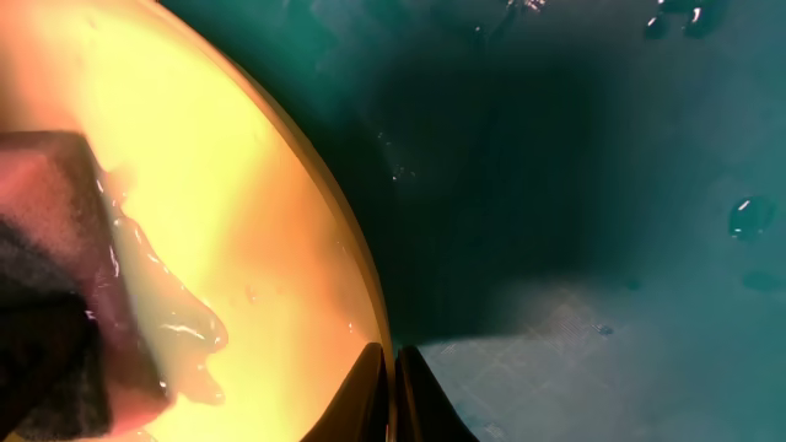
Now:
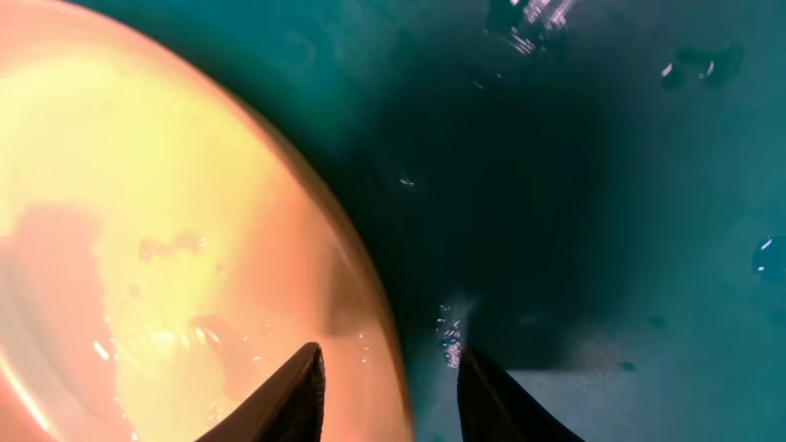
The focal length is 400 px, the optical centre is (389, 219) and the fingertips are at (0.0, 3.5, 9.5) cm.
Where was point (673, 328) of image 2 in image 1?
[649, 291]
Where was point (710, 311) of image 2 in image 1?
[686, 273]
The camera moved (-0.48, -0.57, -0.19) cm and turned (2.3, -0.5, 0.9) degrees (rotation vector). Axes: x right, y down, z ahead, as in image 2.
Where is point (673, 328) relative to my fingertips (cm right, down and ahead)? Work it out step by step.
In image 1: (649, 291)
Lens distortion: small
With the camera's turn undone = (649, 291) rotated by (-2.3, 0.5, -0.9) degrees = (657, 304)
Shift in y = 304 - 328 = -24 px
Pixels from centre = 304 - 219 = 85 px
Depth = (focal length * move down - pixels from centre * move ahead) / shift = (400 * (-0.57) - 85 * (-0.19)) / (-24) = (-228 - (-16.15)) / (-24) = -211.85 / (-24) = 8.8 cm
Right of the camera = (x - centre x) * depth / focal length = (673 - 389) * 8.8 / 400 = 6.2 cm
Down from the camera = (y - centre y) * depth / focal length = (328 - 219) * 8.8 / 400 = 2.4 cm
Offset = (right, down, depth) - fingertips = (6.2, 2.4, 8.8) - (0.0, 3.5, 9.5) = (6.2, -1.1, -0.7) cm
Would closing now pinch that exact spot? no
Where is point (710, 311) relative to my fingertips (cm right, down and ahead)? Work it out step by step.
In image 1: (686, 273)
Lens distortion: small
With the camera's turn undone = (686, 273) rotated by (-2.3, 0.5, -0.9) degrees = (694, 285)
Shift in y = 285 - 311 = -26 px
Pixels from centre = 285 - 219 = 66 px
Depth = (focal length * move down - pixels from centre * move ahead) / shift = (400 * (-0.57) - 66 * (-0.19)) / (-26) = (-228 - (-12.54)) / (-26) = -215.46 / (-26) = 8.3 cm
Right of the camera = (x - centre x) * depth / focal length = (710 - 389) * 8.3 / 400 = 6.7 cm
Down from the camera = (y - centre y) * depth / focal length = (311 - 219) * 8.3 / 400 = 1.9 cm
Offset = (right, down, depth) - fingertips = (6.7, 1.9, 8.3) - (0.0, 3.5, 9.5) = (6.7, -1.6, -1.2) cm
Would closing now pinch that exact spot? no
